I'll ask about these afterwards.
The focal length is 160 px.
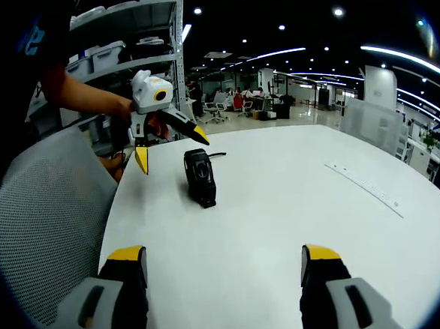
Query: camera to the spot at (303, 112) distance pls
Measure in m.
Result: Roughly 5.021 m
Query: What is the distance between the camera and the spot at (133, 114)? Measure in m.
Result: Roughly 0.270 m
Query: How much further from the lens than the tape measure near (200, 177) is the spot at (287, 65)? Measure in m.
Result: Roughly 4.886 m
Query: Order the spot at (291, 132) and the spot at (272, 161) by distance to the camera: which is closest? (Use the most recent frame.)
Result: The spot at (272, 161)
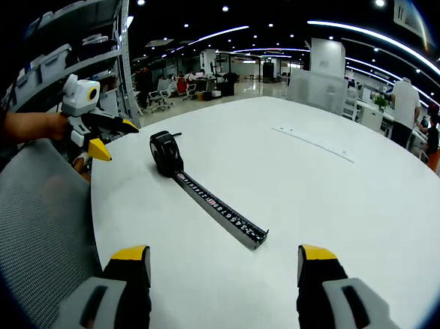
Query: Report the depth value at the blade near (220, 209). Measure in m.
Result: Roughly 0.231 m
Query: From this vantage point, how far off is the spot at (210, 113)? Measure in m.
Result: Roughly 0.714 m
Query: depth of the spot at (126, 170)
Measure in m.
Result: Roughly 0.361 m
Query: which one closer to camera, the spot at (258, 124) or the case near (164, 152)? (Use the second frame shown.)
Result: The case near (164, 152)
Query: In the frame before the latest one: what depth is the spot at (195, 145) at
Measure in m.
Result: Roughly 0.598 m
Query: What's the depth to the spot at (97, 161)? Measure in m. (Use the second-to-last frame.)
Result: Roughly 0.320 m
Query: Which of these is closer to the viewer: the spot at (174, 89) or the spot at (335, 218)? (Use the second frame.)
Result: The spot at (335, 218)
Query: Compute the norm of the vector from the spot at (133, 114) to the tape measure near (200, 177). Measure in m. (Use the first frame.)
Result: Roughly 0.185 m
